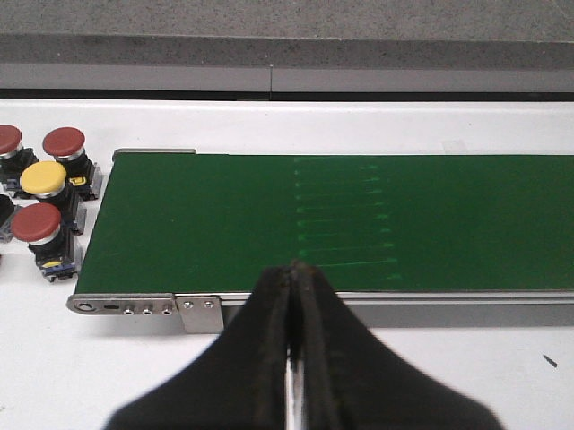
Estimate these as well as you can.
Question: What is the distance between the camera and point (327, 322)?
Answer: 8.5 cm

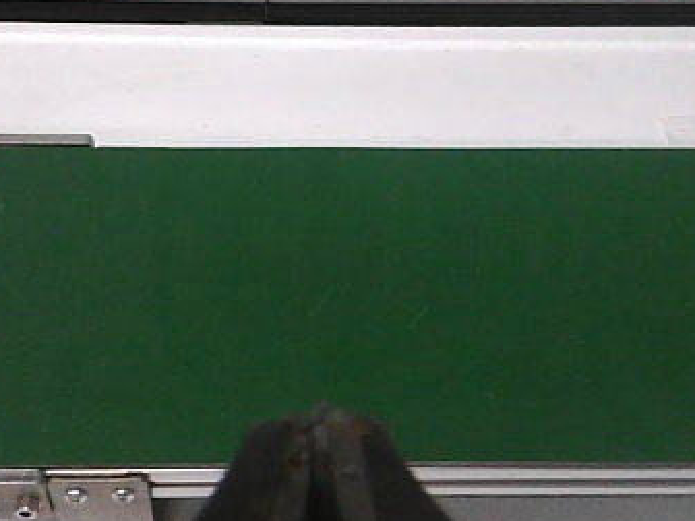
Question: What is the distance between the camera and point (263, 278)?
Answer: 38.5 cm

